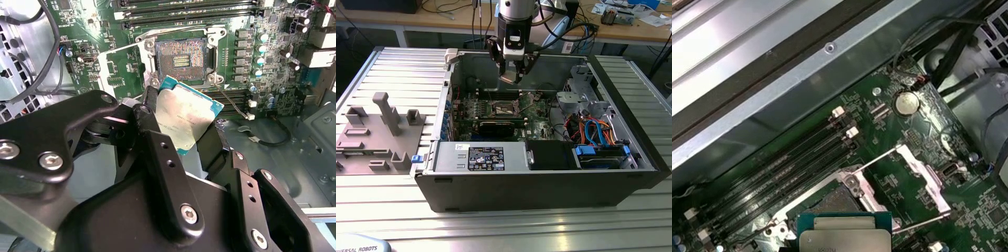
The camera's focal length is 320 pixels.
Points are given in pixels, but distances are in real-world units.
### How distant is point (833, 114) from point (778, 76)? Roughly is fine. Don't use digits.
five inches

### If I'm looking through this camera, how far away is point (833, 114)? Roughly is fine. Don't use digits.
eleven inches

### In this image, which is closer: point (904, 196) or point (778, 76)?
point (778, 76)

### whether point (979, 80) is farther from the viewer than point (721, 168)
yes

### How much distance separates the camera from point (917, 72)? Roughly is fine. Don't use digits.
eleven inches

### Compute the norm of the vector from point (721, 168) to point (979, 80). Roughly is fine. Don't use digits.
ten inches

